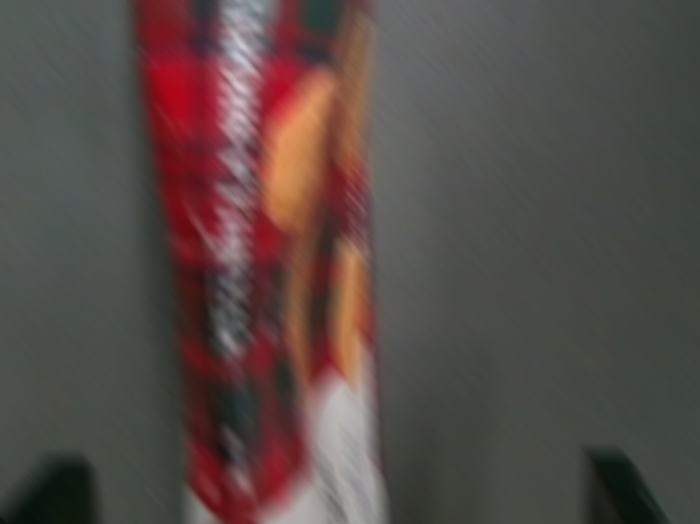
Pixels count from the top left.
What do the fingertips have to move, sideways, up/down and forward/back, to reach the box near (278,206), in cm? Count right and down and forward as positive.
-0.6, -5.5, -2.4
